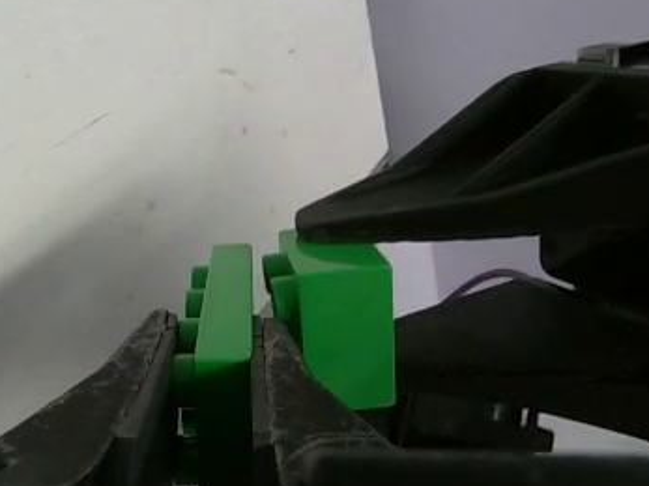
distance camera to the point at (72,333) ... 300 mm.
the point at (217,374) depth value ... 117 mm.
the point at (330,94) range from camera ... 541 mm.
